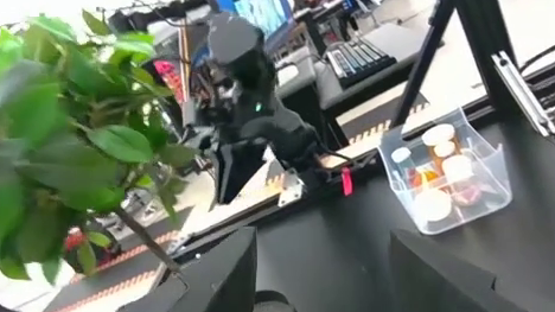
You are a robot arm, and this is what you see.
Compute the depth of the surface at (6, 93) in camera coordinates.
about 21.5 cm

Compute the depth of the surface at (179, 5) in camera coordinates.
about 119.6 cm

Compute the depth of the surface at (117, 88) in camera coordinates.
about 29.4 cm

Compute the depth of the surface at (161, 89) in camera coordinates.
about 32.8 cm

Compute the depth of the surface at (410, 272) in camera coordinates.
about 8.8 cm

